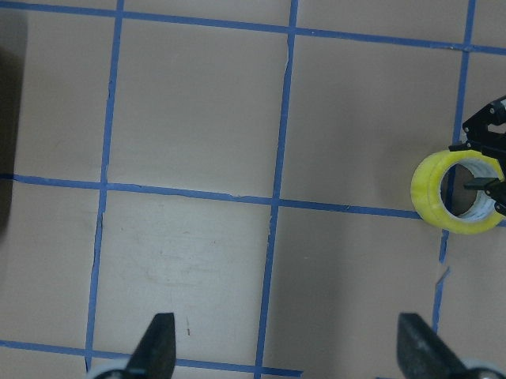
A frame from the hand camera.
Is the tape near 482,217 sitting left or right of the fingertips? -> Right.
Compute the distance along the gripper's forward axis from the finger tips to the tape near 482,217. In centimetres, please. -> 31.2 cm.
